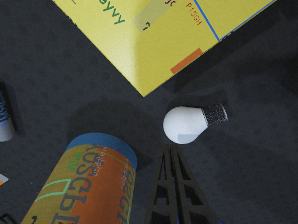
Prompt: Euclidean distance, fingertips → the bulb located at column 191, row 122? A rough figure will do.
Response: 0.03 m.

